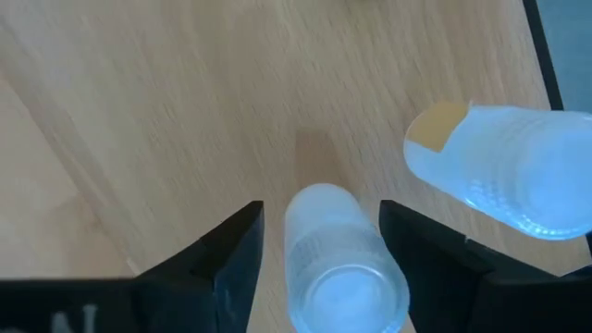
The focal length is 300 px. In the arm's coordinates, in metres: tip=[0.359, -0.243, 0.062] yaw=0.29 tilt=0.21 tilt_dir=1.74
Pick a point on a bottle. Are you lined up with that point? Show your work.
Bottle: at (348, 290)
Going straight down, the gripper lands at: (324, 214)
Error right in the image ≈ 0.002 m
Error up in the image ≈ -0.008 m
Image right, in the arm's axes = (cos(yaw), sin(yaw)) = (cos(0.29), sin(0.29)) = (0.958, 0.286)
Image up, in the arm's axes = (-sin(yaw), cos(yaw)) = (-0.286, 0.958)
Move = error right × image right + error up × image up = 0.002 × (0.958, 0.286) + (-0.008) × (-0.286, 0.958) = (0.004, -0.007) m
New position = tip + move = (0.359, -0.243) + (0.004, -0.007) = (0.363, -0.250) m
Length of the move = √(0.004² + (-0.007)²) = 0.008 m
Lined up (within 0.02 m)? 0.008 < 0.02, so yes
